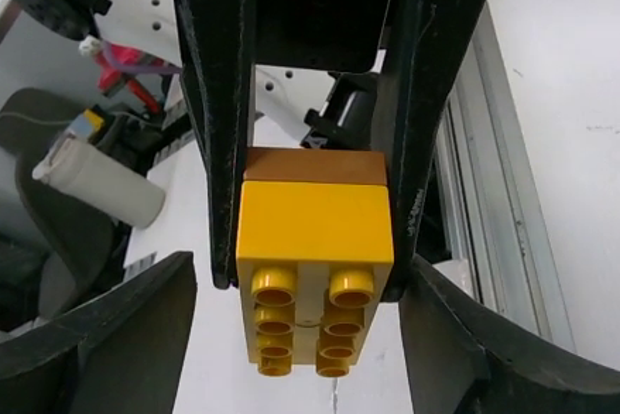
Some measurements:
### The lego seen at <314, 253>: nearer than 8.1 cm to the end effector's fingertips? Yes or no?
Yes

